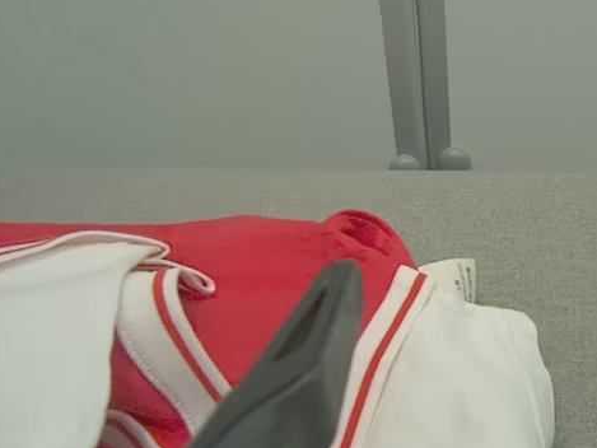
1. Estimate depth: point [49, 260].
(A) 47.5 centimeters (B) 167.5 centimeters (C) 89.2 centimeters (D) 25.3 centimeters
(D) 25.3 centimeters
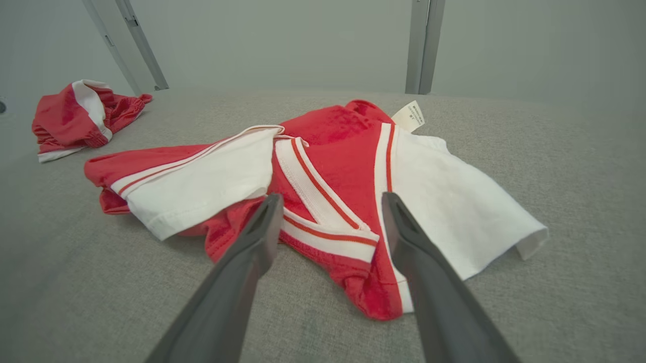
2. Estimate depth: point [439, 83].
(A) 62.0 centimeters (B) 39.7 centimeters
(A) 62.0 centimeters
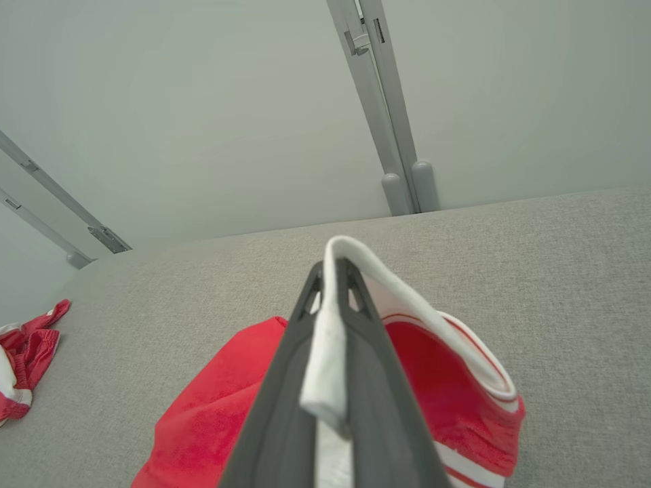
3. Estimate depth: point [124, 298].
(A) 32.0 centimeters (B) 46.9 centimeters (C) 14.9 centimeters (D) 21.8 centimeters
(B) 46.9 centimeters
